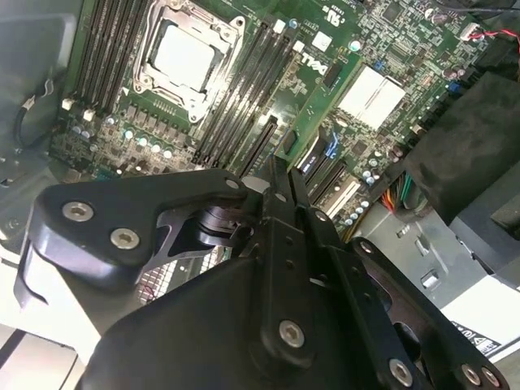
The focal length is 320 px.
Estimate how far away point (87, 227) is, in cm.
7.2
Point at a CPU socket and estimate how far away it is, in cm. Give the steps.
Position in the image: (190, 48)
Opposite edges: (140, 47), (228, 73)
Apparent size = √((228 - 140)² + (73 - 47)²) = 92 px
Physical size ≈ 7.8 cm
Depth = focal length × physical size / apparent size = 320 × 7.8 / 92 = 27.1 cm
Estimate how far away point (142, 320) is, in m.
0.06
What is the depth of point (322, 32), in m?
0.27
